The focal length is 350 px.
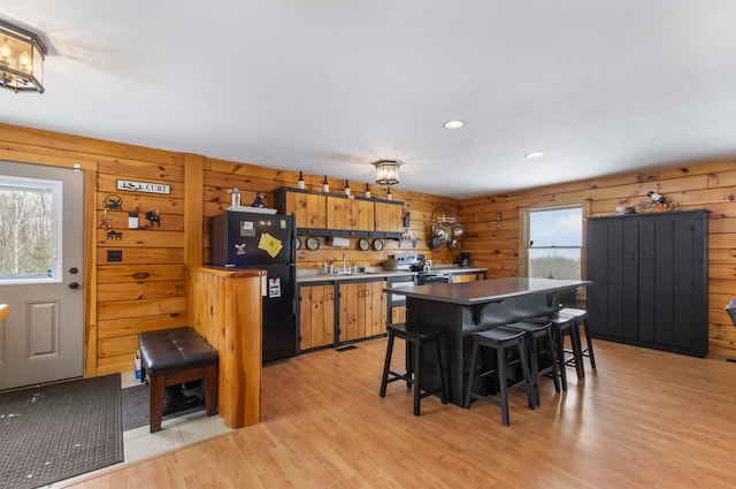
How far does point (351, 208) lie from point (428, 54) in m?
3.06

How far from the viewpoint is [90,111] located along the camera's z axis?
8.54 feet

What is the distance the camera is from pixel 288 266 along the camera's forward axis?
3.79 m

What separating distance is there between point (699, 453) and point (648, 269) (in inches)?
105

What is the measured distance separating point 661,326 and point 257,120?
4.86m

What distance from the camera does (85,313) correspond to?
3.18m

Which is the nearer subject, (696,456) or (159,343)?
(696,456)

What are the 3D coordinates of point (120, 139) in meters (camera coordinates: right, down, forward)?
(-2.29, -0.97, 3.25)

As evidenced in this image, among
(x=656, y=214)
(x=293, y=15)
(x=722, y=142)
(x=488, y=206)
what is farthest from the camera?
(x=488, y=206)

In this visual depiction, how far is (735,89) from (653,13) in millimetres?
1301

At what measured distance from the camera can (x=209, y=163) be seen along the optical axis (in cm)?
387

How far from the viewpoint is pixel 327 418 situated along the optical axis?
2.53 meters

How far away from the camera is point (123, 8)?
1517mm

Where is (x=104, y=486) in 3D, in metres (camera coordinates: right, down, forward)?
(-1.36, 1.25, 1.81)

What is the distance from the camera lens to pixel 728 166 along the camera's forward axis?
389 cm

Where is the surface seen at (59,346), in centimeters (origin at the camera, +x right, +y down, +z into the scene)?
(-273, 90, 310)

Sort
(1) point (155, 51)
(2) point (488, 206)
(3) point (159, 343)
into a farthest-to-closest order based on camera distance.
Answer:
(2) point (488, 206) > (3) point (159, 343) > (1) point (155, 51)

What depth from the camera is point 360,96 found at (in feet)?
7.75

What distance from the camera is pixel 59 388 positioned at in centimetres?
296

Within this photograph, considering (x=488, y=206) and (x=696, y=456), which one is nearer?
(x=696, y=456)

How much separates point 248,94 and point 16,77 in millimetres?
1140

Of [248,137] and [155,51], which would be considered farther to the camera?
[248,137]

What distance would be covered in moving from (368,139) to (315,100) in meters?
0.89
